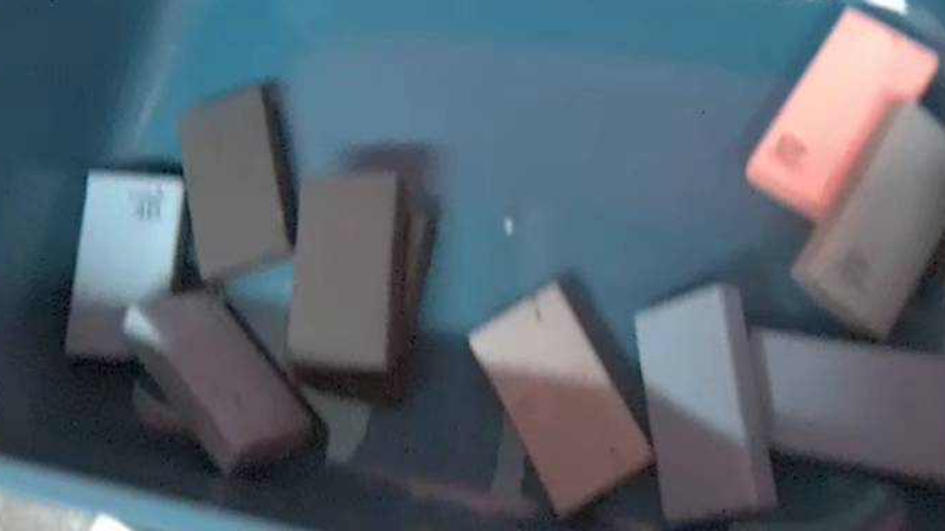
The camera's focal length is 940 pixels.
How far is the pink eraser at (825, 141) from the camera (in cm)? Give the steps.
Real size ≈ 4.7 cm
Endpoints: (786, 203), (896, 31)
Size in the image = √((896 − 786)² + (203 − 31)²) = 204 px
Depth = focal length × real size / size in the image = 940 × 4.7 / 204 = 21.7 cm
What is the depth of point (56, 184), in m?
0.24
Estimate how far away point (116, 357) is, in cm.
23.4
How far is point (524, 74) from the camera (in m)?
0.24
